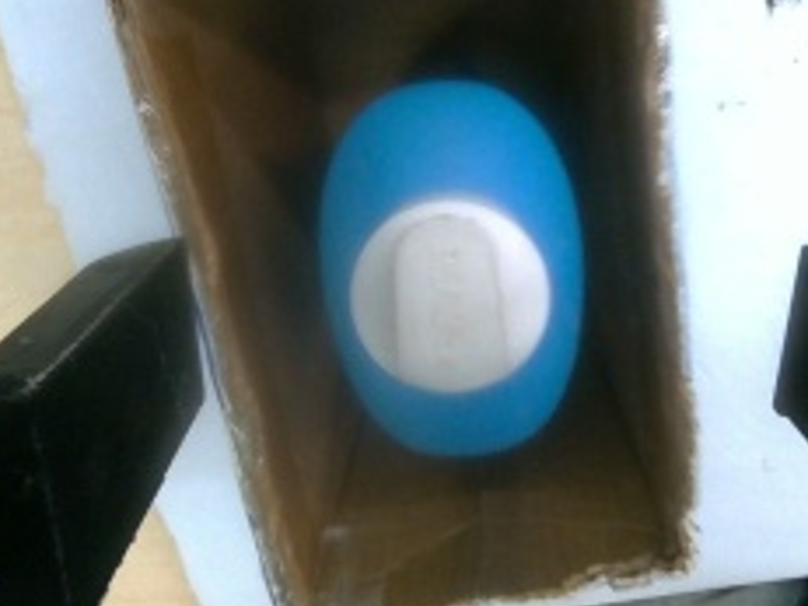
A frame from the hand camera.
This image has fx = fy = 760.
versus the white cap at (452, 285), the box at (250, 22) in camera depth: farther
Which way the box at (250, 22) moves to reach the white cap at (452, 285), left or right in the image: right.
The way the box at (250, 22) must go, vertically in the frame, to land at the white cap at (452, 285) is down.
